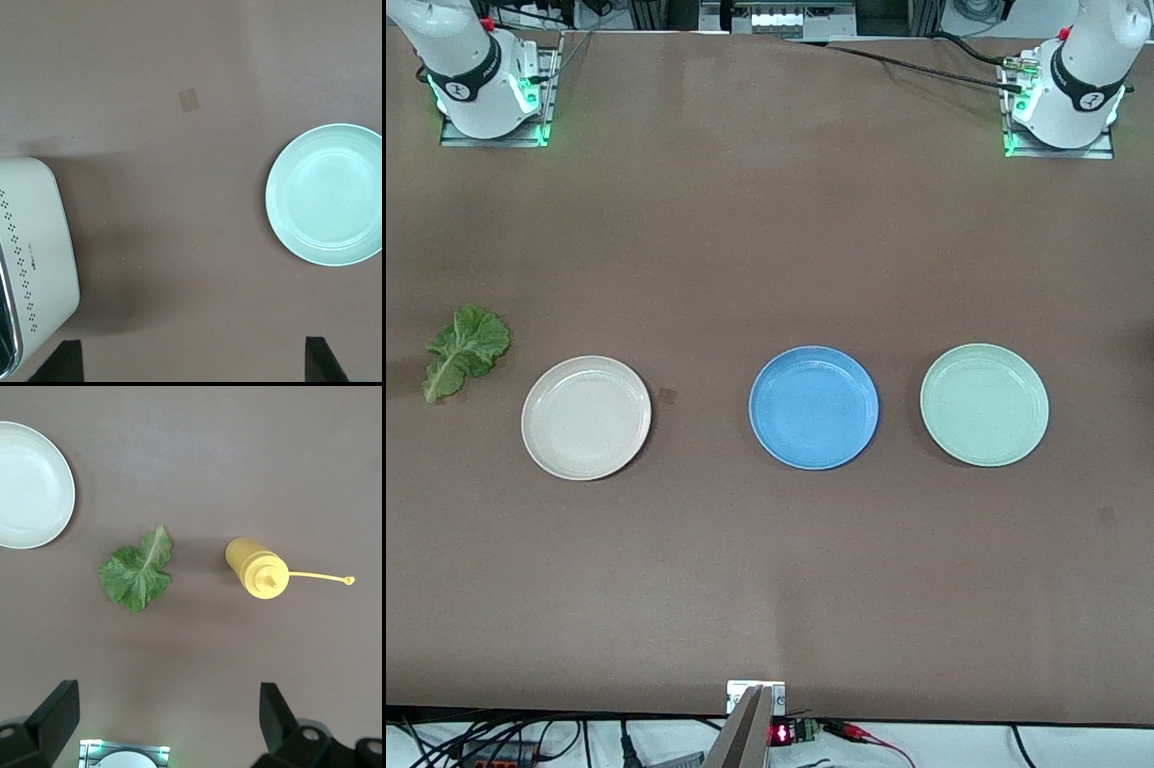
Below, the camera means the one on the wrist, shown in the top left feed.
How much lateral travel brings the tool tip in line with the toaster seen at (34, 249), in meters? Left 0.213 m
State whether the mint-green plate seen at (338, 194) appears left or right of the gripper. Right
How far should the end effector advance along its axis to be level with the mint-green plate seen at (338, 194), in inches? About 14.9 in
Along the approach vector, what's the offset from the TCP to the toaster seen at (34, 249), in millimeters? About 282 mm
